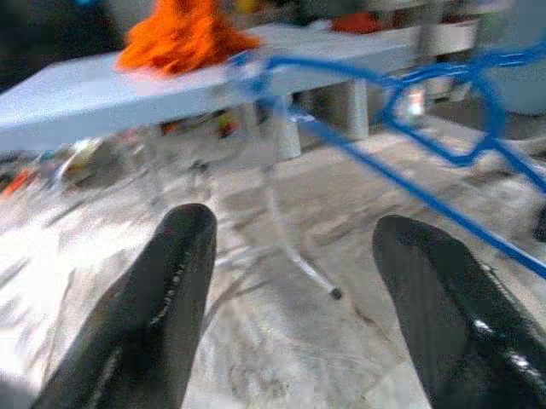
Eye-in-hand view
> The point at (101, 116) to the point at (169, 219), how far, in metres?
0.510 m.
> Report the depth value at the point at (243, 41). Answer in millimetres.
780 mm.
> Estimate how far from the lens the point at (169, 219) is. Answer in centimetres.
8.8 cm.
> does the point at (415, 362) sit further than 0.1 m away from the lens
No.
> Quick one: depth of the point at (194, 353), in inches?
3.0 in.
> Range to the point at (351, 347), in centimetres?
93.0 cm.
